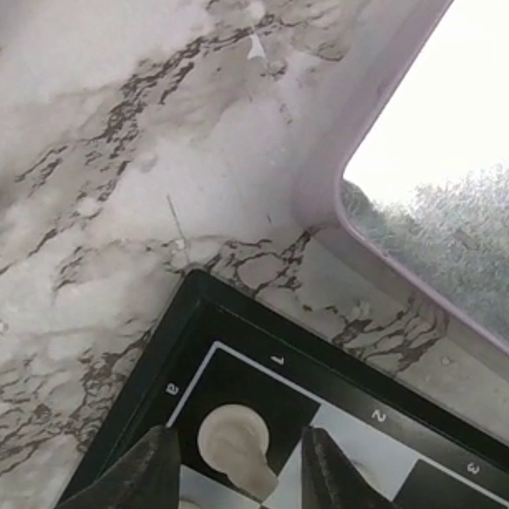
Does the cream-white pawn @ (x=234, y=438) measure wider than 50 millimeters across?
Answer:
no
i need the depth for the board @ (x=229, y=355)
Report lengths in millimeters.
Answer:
Somewhere near 184 millimeters.
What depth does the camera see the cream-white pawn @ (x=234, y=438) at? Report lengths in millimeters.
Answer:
Maybe 186 millimeters.
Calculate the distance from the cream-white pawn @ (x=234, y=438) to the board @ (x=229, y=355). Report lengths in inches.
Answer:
It comes to 0.8 inches.
